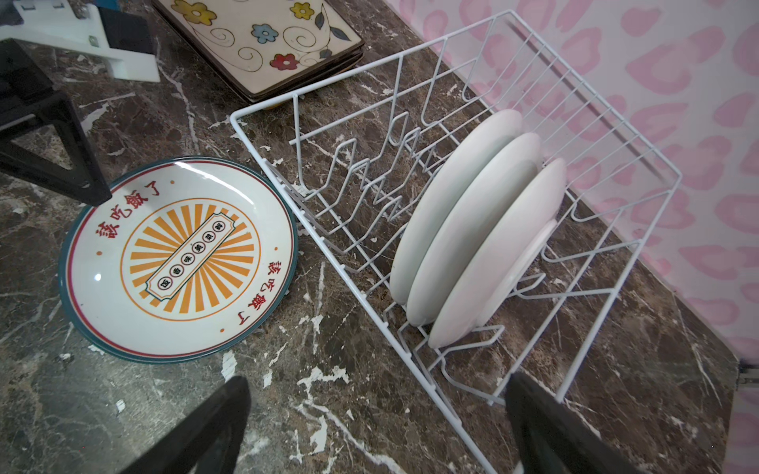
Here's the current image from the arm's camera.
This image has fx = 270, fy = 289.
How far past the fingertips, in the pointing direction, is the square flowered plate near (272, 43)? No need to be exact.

38cm.

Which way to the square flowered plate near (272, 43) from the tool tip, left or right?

Left.

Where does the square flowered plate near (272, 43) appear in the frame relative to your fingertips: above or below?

Above.

